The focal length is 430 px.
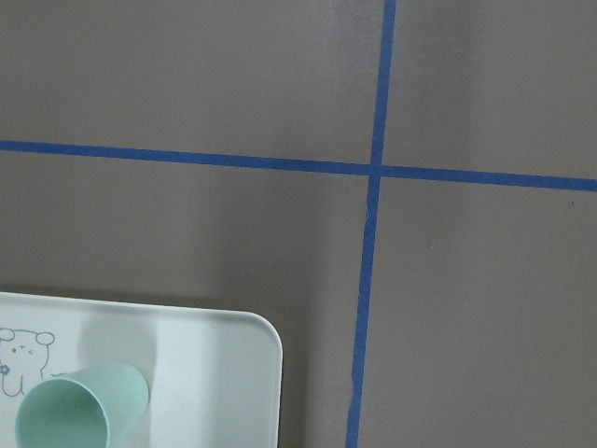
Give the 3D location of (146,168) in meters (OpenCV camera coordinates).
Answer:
(-0.143, -0.051, 0.404)

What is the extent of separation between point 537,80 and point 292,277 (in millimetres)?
272

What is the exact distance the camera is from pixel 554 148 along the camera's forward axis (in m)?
0.366

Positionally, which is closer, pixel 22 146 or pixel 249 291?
pixel 249 291

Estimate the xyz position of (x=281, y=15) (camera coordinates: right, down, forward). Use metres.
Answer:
(-0.016, -0.191, 0.396)

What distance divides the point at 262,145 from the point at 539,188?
0.798 ft

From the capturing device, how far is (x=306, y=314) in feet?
1.255

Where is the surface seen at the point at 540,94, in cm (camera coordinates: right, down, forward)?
(20.7, -11.0, 36.8)

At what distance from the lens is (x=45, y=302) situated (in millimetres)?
405

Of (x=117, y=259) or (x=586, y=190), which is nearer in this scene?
(x=586, y=190)

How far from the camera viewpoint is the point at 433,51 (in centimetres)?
37.9

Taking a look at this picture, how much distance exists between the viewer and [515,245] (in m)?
0.367

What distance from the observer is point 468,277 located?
0.370 m

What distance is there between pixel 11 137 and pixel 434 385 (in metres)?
0.459

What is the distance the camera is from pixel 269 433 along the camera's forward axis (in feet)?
1.237

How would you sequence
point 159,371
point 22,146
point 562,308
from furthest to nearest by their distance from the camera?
1. point 22,146
2. point 159,371
3. point 562,308

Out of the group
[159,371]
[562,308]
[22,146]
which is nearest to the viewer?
[562,308]

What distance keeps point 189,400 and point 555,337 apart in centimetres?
32.1

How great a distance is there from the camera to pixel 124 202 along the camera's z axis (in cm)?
40.5

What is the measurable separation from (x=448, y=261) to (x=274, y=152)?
0.593 ft

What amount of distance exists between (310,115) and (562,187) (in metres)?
0.225

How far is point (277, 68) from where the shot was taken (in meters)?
0.394

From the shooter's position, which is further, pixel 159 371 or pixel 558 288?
pixel 159 371
